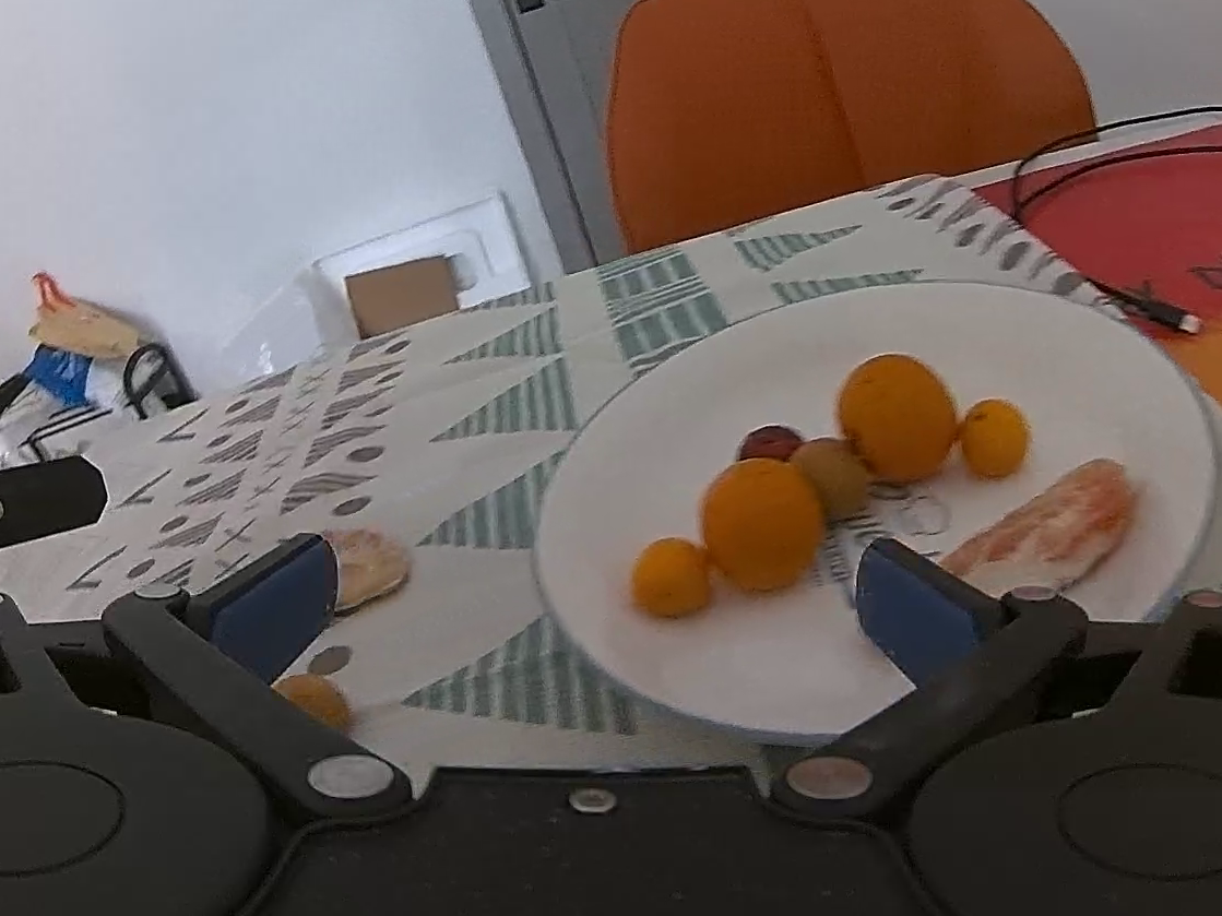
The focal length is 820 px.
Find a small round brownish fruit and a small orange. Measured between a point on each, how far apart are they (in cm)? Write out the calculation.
Small round brownish fruit: pixel (832, 466), depth ≈ 24.2 cm
Small orange: pixel (760, 511), depth ≈ 22.5 cm
Gap across the image ≈ 2.8 cm
Depth gap = 24.2 - 22.5 = 1.7 cm
Straight-line distance = √(gap across the image² + depth gap²) = √(2.8² + 1.7²) = 3.3 cm
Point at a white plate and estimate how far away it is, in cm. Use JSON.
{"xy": [790, 668], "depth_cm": 20.5}
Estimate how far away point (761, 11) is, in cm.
73.6
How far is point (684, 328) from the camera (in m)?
0.412
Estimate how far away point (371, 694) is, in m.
0.250
